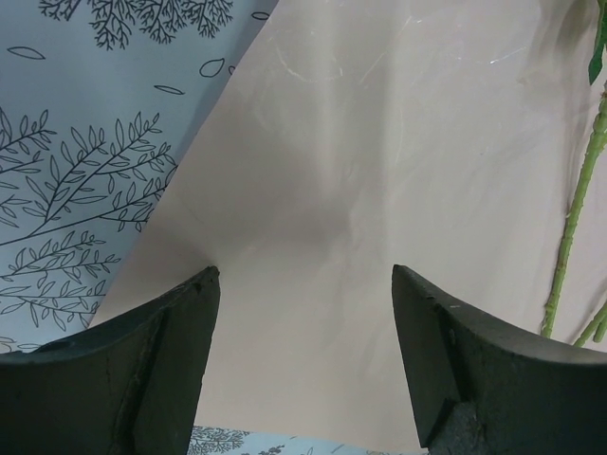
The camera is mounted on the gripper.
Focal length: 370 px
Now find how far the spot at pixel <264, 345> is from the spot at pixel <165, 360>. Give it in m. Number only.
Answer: 0.093
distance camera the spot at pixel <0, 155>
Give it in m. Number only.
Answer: 0.109
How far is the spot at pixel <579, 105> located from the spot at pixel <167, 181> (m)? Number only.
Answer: 0.194
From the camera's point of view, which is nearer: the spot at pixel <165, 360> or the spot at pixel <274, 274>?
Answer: spot at pixel <165, 360>
